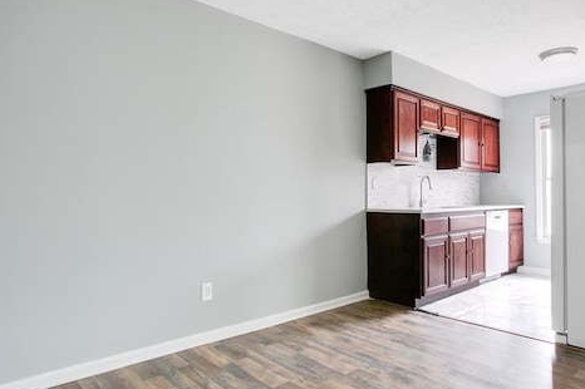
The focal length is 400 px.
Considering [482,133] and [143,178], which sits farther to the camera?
[482,133]

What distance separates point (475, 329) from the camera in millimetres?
3070

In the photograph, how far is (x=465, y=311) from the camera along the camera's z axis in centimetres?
354

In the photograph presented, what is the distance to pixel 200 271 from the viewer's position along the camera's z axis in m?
2.90

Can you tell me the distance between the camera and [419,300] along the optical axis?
145 inches

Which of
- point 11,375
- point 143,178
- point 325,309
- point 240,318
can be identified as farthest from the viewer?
point 325,309

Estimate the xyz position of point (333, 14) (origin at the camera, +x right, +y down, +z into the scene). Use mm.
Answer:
(315, -1377, 3075)

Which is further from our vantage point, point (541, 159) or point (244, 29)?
point (541, 159)

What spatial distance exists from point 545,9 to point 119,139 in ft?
10.3

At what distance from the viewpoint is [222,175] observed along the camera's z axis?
302cm

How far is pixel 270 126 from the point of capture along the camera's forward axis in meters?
3.31

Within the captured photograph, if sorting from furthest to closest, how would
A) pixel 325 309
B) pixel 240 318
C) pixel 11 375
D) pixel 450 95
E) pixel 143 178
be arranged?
1. pixel 450 95
2. pixel 325 309
3. pixel 240 318
4. pixel 143 178
5. pixel 11 375

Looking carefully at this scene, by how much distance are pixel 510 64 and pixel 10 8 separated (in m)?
4.31

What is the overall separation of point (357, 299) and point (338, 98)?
1972 mm

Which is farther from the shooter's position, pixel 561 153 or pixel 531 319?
pixel 531 319

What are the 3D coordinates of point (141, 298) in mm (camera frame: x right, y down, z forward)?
(-958, 658, 2621)

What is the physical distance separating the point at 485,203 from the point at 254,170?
4110 millimetres

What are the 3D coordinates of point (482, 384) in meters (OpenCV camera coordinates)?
(1.04, 1.04, 2.18)

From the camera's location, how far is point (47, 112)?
90.5 inches

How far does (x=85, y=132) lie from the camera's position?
2.42 meters

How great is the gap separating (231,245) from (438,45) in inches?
103

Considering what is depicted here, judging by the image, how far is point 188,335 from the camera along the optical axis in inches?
112

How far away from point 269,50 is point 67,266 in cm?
215
